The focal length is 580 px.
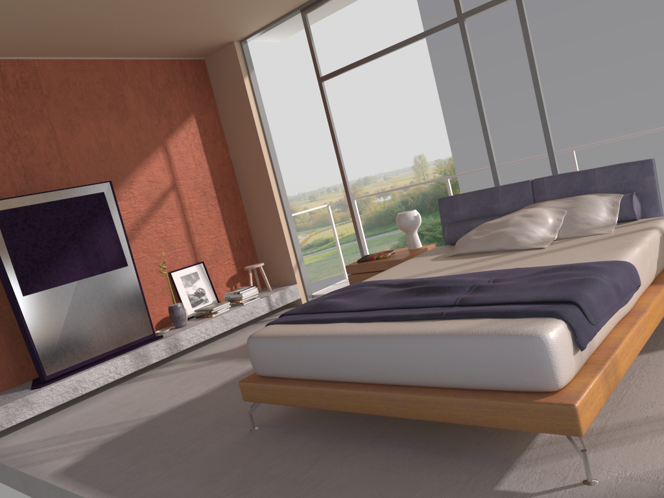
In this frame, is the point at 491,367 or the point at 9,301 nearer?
the point at 491,367

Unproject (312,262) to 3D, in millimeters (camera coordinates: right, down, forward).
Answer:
(-824, 581, 23963)

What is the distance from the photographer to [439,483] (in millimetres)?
2347

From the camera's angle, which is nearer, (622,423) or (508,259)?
(622,423)

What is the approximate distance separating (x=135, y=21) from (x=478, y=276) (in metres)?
3.94

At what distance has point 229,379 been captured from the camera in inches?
180

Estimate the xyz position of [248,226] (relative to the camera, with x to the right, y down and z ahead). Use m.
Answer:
(-1.03, -0.28, 7.14)

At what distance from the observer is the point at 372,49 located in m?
23.8

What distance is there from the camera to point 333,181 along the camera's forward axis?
23882 mm

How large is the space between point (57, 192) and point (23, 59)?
1381mm

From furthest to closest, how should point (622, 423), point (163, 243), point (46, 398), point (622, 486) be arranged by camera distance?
point (163, 243)
point (46, 398)
point (622, 423)
point (622, 486)

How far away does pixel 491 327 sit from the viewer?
234cm

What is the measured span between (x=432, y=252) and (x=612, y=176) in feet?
4.66

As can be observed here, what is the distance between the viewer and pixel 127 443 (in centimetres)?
372

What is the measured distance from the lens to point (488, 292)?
2.77m

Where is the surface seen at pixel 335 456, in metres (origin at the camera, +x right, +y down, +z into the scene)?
(0.02, 1.01, 2.81)

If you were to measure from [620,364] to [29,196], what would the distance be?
15.2 feet

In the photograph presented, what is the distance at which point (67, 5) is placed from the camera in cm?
451

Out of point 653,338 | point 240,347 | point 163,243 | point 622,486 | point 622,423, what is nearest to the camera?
point 622,486

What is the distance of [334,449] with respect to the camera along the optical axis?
9.50 ft

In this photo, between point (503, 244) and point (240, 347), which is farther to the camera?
point (240, 347)

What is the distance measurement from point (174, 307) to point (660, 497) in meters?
4.74

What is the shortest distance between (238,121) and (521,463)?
17.7ft
